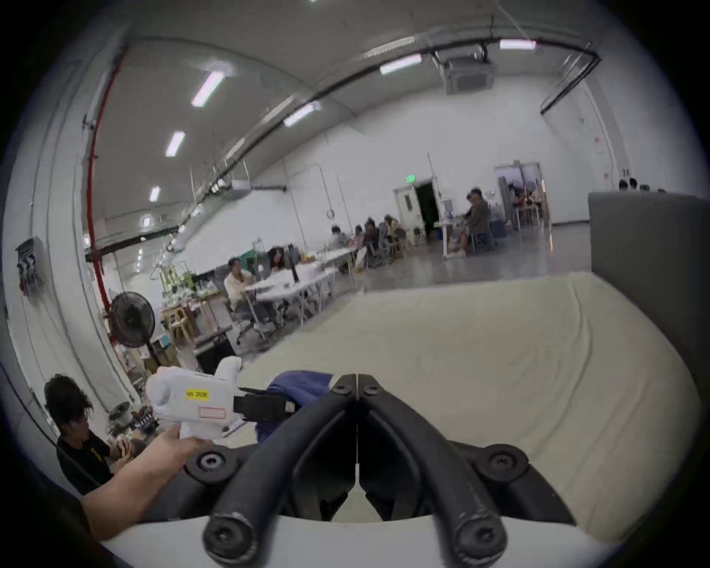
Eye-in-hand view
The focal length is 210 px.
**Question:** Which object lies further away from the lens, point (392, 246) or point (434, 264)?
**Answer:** point (392, 246)

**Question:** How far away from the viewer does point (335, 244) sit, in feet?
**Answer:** approximately 16.9 feet

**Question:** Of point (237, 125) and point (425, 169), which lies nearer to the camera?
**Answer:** point (237, 125)

